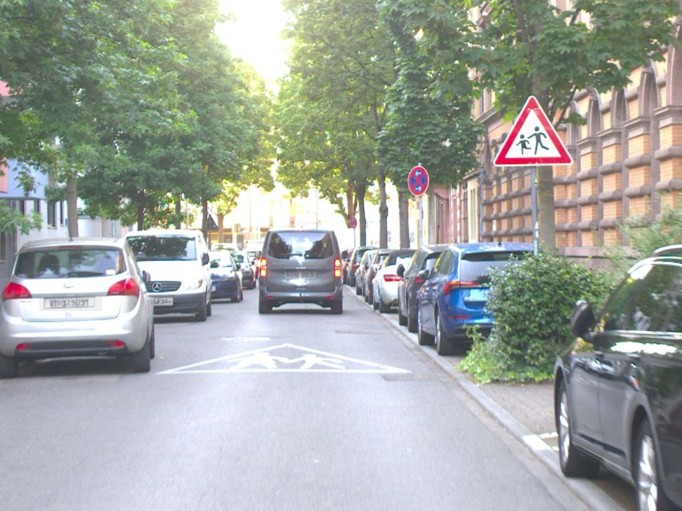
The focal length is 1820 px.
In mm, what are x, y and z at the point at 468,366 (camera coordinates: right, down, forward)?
(1589, 1373, 22683)

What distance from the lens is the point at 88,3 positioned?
22532 mm

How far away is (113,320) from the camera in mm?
20790

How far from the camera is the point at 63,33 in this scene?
23.1 metres

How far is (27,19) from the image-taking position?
72.8 feet

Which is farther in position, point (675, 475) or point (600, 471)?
point (600, 471)

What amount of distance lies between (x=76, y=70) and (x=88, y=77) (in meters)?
0.50

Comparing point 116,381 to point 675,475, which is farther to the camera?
point 116,381

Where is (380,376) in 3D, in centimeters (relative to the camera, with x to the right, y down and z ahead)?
(46, 140, 2109)

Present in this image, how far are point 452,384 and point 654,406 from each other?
39.3ft

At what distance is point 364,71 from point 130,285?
3406 centimetres

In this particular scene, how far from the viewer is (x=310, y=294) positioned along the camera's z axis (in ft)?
129

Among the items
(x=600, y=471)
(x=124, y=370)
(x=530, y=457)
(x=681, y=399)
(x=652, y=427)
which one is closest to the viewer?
(x=681, y=399)

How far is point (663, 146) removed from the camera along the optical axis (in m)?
34.6

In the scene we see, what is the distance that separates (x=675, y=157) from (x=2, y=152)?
49.7 feet

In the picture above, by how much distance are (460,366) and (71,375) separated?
4742 millimetres

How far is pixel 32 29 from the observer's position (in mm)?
24032

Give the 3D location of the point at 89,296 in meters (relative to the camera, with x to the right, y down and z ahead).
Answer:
(-2.87, 0.47, 20.78)

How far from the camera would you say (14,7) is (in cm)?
2243

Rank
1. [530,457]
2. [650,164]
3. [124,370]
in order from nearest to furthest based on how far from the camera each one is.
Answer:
[530,457] < [124,370] < [650,164]

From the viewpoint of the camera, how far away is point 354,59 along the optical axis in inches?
1968

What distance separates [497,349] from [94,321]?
4.63m

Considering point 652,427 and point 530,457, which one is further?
point 530,457
